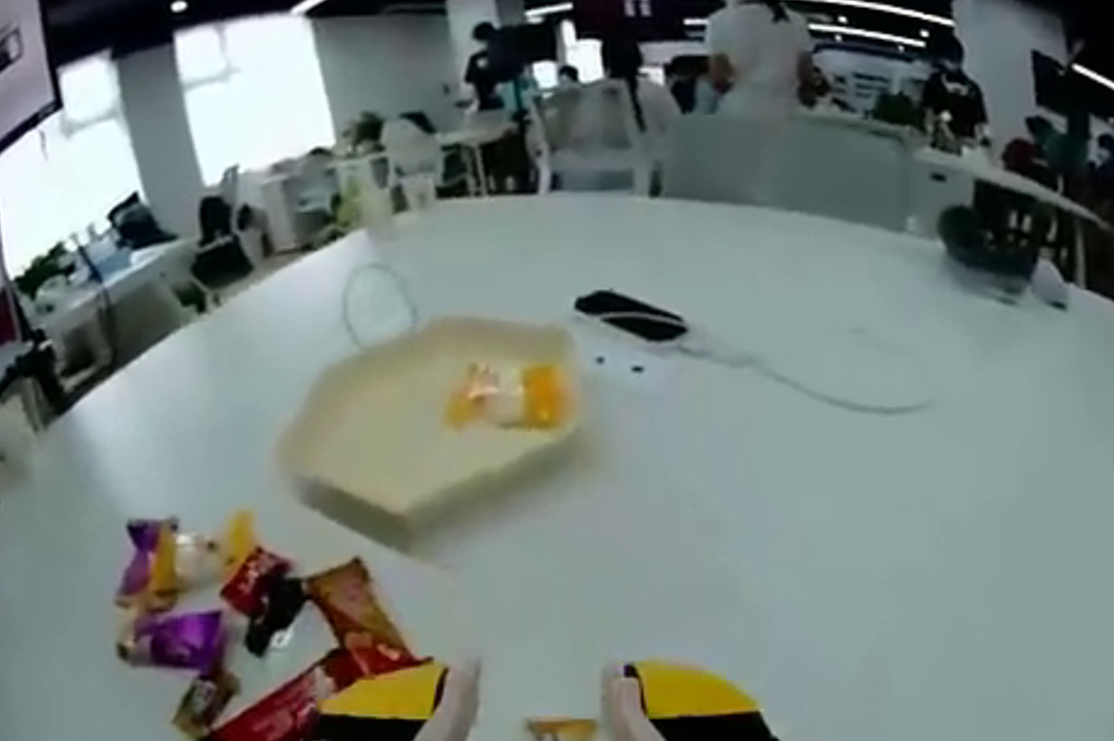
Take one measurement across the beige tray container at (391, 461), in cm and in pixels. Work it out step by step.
Physical size ≈ 22.1 cm
Edges: (299, 497), (572, 346)
Size in the image = sqrt((572 - 299)^2 + (497 - 346)^2) = 312 px
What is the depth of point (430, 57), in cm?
523.1
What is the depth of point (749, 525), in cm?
25.4
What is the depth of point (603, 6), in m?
2.019
